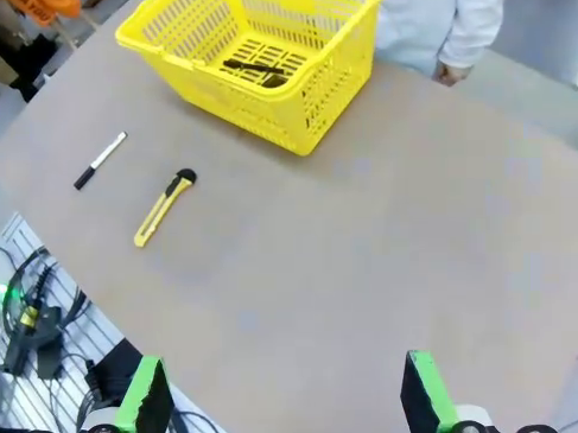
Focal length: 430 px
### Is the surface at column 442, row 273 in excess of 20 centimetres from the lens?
yes

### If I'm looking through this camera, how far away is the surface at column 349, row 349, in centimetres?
approx. 50 centimetres

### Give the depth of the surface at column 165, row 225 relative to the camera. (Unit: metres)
approx. 0.64 metres

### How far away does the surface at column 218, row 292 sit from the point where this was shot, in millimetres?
approx. 576 millimetres

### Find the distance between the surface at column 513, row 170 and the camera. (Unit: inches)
approx. 22 inches

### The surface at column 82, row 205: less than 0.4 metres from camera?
no

